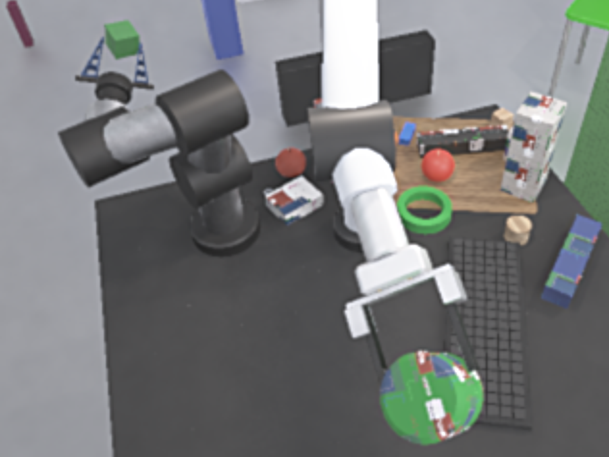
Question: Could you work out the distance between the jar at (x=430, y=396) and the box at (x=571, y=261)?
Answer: approx. 63 centimetres

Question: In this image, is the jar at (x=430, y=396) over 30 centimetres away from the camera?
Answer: yes

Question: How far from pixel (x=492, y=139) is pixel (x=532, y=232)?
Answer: approx. 24 centimetres

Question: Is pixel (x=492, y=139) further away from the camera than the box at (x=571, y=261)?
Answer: yes

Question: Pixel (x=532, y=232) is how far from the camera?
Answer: approx. 116 centimetres

